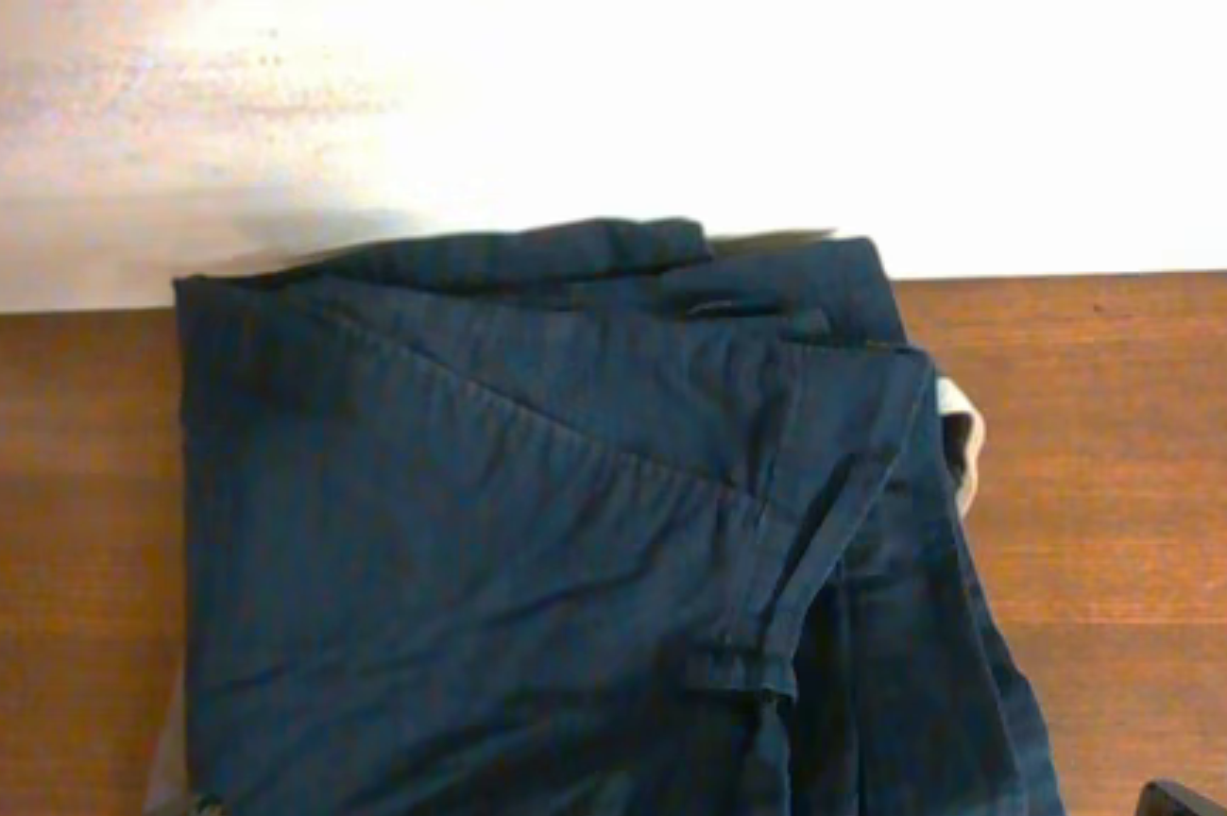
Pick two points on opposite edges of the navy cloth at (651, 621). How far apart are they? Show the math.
Actual size ≈ 25.4 cm
Edge pixels: (188, 633), (987, 613)
Apparent size = √((987 - 188)² + (633 - 613)²) = 799 px
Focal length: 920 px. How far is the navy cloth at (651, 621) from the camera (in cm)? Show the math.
Depth = focal length × actual size / apparent size = 920 × 25.4 / 799 = 29.2 cm
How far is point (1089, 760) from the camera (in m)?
0.345
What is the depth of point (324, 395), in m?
0.315
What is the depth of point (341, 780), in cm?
28.8
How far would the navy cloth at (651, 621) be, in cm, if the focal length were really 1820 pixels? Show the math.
Depth = focal length × actual size / apparent size = 1820 × 25.4 / 799 = 57.9 cm
